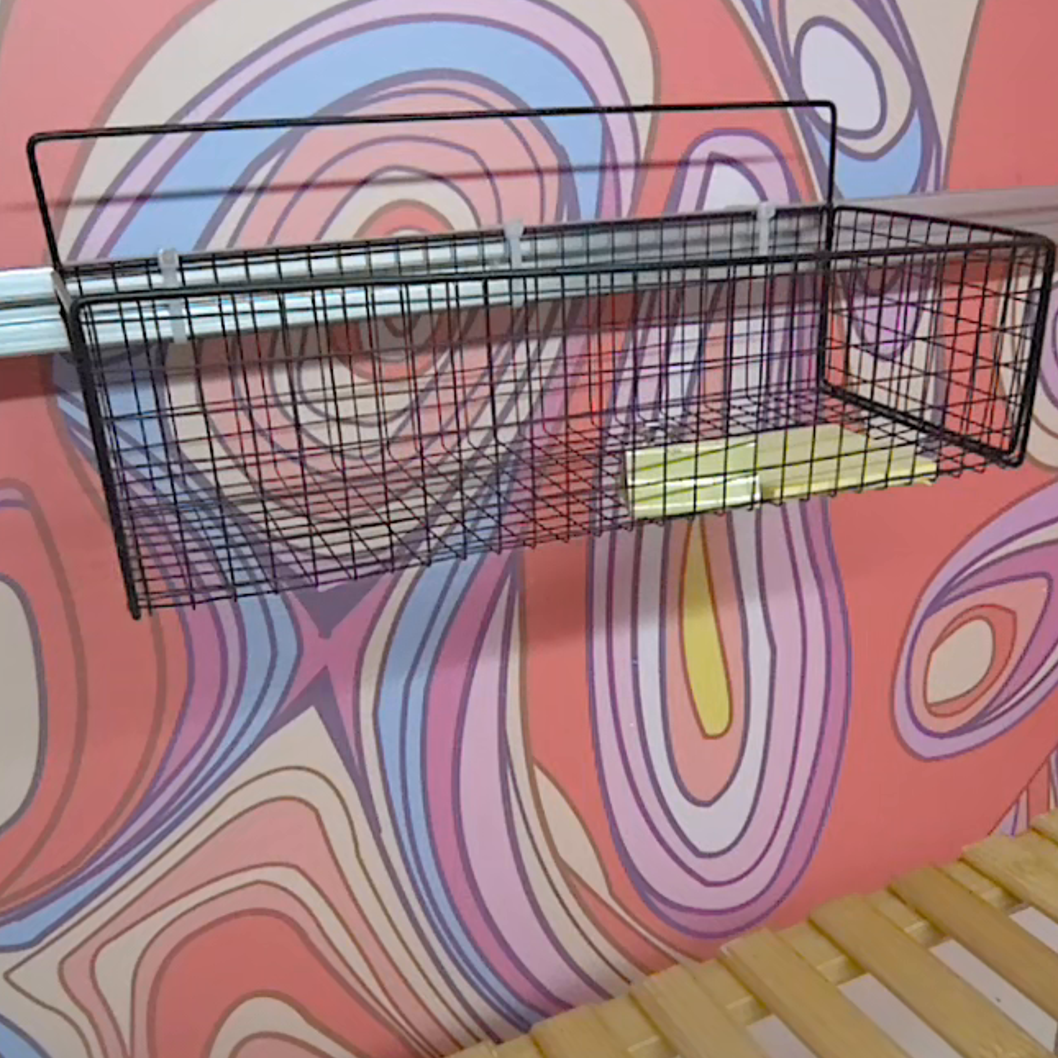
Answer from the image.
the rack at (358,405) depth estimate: 53.5 centimeters
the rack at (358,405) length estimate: 40.8 centimeters
